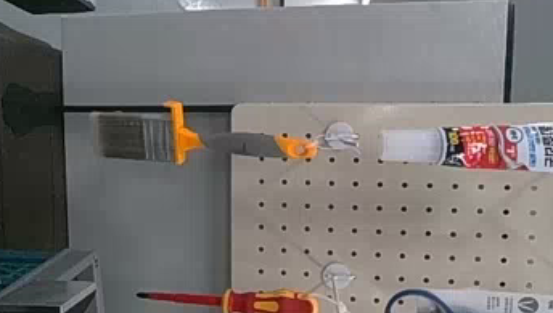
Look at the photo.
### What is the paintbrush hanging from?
A hook on the pegboard

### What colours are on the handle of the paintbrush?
The paintbrush handle is grey and orange.

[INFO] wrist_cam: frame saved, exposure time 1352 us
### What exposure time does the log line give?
The log line gives an exposure time of 1352 us.

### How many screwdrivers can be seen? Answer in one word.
One

### I need to know which is nearer the camera, the surface at (415, 44) or the surface at (420, 304).
It's the surface at (420, 304).

### what is distance of the brush at (153, 134) to the camera
Maybe 34.7 cm.

